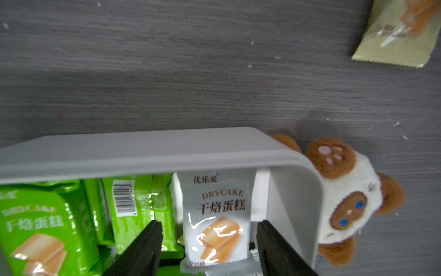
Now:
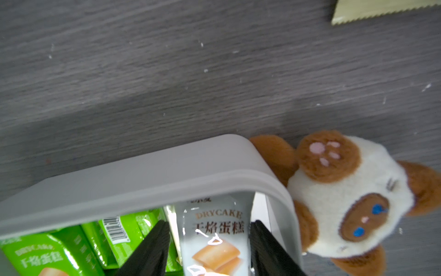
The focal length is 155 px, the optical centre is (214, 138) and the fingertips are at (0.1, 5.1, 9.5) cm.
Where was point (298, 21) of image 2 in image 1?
[329, 48]
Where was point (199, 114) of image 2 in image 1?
[234, 103]
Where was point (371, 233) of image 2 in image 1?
[351, 224]
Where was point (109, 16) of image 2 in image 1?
out of view
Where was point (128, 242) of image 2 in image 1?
[134, 216]
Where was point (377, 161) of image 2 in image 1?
[364, 167]
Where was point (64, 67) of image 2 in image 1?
[111, 20]
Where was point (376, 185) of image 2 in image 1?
[362, 185]
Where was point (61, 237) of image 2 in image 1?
[69, 200]
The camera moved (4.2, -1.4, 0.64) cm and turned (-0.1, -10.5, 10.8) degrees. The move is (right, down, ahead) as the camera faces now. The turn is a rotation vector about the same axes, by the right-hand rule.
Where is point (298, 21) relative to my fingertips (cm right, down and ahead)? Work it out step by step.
In image 1: (329, 48)
Lens distortion: small
Corrected for the turn = (329, 48) rotated by (0.1, 10.5, -10.8) degrees = (357, 7)
Parallax in x = 357 - 298 = 59 px
Pixels from centre = 357 - 214 = 143 px
Depth = (focal length * move right - pixels from centre * move ahead) / parallax = (155 * 4.2 - 143 * 0.64) / 59 = (651 - 91.52) / 59 = 559.48 / 59 = 9.5 cm
Right of the camera ~ 5.2 cm
Down from the camera ~ -6.7 cm
From the fingertips = (right, down, depth) - fingertips = (5.2, -6.7, 9.5) - (0.1, 5.1, 9.5) = (5.1, -11.8, 0.0) cm
Between the fingers? no
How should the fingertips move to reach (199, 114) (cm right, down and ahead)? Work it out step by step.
In image 1: (234, 103)
Lens distortion: small
Corrected for the turn = (234, 103) rotated by (0.1, 10.5, -10.8) degrees = (256, 95)
Parallax in x = 256 - 199 = 57 px
Pixels from centre = 256 - 214 = 42 px
Depth = (focal length * move right - pixels from centre * move ahead) / parallax = (155 * 4.2 - 42 * 0.64) / 57 = (651 - 26.88) / 57 = 624.12 / 57 = 10.9 cm
Right of the camera = (x - centre x) * depth / focal length = (199 - 214) * 10.9 / 155 = -1.1 cm
Down from the camera = (y - centre y) * depth / focal length = (114 - 138) * 10.9 / 155 = -1.7 cm
From the fingertips = (right, down, depth) - fingertips = (-1.1, -1.7, 10.9) - (0.1, 5.1, 9.5) = (-1.2, -6.8, 1.4) cm
Between the fingers? no
